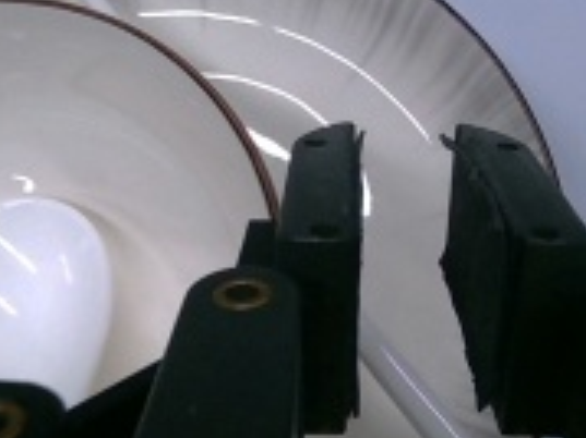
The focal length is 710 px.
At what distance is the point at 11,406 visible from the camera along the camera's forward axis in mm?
64

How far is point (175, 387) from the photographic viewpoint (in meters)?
0.06

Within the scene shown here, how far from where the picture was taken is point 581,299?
0.251ft

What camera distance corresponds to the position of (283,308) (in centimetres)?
7.3

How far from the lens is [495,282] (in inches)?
3.29

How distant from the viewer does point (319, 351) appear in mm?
85

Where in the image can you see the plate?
[371, 14]

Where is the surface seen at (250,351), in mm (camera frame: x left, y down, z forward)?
(4, 12, 67)

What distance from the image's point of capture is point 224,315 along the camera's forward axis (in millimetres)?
72

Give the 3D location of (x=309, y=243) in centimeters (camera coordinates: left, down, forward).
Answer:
(-0.2, 0.3, 8.2)

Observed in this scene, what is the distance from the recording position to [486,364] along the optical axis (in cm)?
8.8
